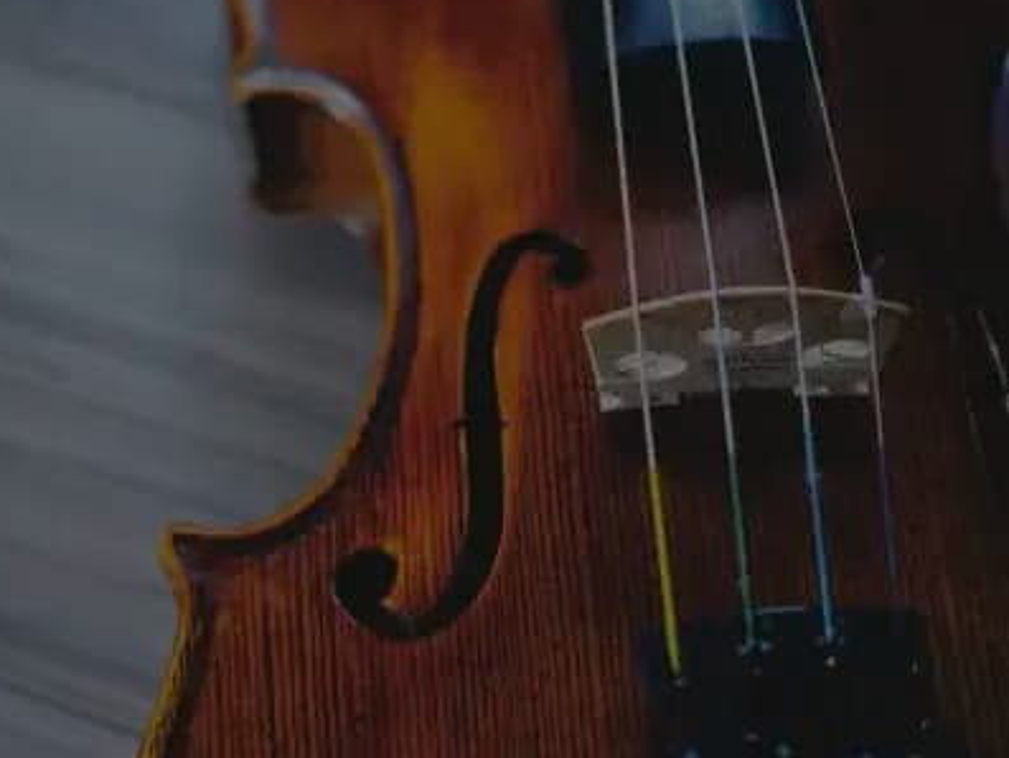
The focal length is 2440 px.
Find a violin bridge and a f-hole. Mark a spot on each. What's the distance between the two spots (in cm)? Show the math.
Violin bridge: pixel (740, 344), depth: about 38.9 cm
F-hole: pixel (479, 461), depth: about 38.8 cm
Offset across the image: about 4.6 cm
Depth offset = 38.9 - 38.8 = 0.1 cm
Distance = sqrt(offset across the image^2 + depth offset^2) = sqrt(4.6^2 + 0.1^2) = 4.6 cm
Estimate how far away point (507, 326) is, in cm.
39.9
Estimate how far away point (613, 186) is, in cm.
41.2
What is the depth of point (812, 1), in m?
0.433
